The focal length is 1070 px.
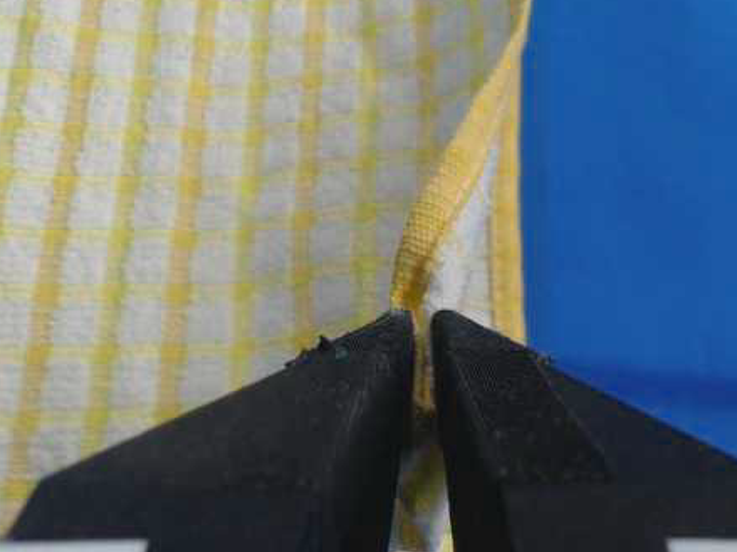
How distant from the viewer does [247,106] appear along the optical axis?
25.5 cm

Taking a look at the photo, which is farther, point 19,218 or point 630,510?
point 19,218

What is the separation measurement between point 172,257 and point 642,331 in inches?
4.37

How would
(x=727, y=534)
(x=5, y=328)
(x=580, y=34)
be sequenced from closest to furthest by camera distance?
(x=727, y=534) < (x=5, y=328) < (x=580, y=34)

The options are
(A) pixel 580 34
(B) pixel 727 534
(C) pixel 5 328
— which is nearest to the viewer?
(B) pixel 727 534

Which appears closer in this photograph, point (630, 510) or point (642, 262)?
point (630, 510)

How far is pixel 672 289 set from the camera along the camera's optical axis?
25.9 cm

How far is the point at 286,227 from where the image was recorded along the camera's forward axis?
0.802 feet

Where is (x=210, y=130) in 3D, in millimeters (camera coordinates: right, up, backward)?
(-37, 34, -250)

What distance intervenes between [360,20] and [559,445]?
0.197 metres

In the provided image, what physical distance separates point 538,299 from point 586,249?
0.021 metres

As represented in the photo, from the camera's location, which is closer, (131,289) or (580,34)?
(131,289)

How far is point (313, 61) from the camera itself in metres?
0.262

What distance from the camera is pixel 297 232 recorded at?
24.4 centimetres

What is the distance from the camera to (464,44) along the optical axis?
0.263 metres

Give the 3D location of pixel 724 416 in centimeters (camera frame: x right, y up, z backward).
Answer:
(8.3, -3.3, -24.5)

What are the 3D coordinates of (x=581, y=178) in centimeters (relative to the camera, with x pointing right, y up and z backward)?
(5.4, 2.5, -26.7)

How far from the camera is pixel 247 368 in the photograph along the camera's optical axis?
229 millimetres

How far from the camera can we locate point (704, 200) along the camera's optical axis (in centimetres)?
27.3

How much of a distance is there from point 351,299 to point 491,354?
4.64 inches

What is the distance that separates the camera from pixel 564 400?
10.4cm

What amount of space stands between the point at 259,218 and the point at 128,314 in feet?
0.123

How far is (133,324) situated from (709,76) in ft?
0.556
